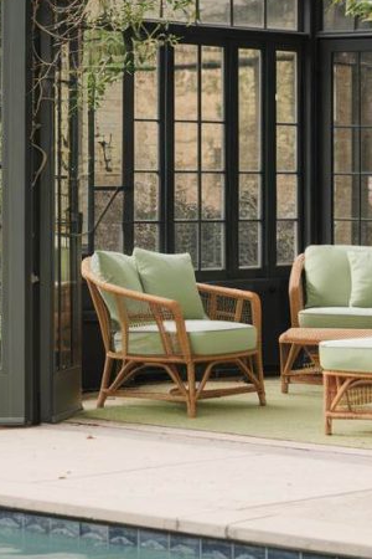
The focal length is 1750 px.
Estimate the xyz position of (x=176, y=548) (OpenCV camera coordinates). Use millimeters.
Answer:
(-32, 966, 6419)

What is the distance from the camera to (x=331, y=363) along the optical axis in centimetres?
891

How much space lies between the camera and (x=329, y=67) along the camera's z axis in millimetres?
11878

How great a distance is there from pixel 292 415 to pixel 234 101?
2.57m

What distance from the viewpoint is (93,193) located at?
10.6 m

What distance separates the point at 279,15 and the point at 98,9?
2.67m

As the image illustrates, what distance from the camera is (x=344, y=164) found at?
38.9ft

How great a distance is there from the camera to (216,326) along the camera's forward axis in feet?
32.2

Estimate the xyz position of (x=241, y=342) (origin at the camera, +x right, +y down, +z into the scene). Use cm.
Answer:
(31, 35, 981)

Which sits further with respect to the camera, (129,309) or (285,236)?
(285,236)

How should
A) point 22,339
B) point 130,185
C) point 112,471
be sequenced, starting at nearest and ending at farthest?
1. point 112,471
2. point 22,339
3. point 130,185

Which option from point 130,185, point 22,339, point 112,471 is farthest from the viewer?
point 130,185

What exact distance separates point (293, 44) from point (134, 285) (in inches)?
102

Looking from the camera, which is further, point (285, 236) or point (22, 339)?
point (285, 236)

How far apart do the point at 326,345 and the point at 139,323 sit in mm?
1476

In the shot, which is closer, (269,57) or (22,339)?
(22,339)

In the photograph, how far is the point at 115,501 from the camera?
686 centimetres

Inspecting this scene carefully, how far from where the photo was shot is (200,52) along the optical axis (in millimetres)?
11172

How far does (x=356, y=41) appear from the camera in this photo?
11736 millimetres

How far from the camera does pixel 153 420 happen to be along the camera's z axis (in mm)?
9479

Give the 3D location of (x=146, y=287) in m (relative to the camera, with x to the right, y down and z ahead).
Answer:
(-0.22, 0.05, 10.08)

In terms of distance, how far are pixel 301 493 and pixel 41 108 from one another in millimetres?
2897

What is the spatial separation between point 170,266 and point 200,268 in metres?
1.05
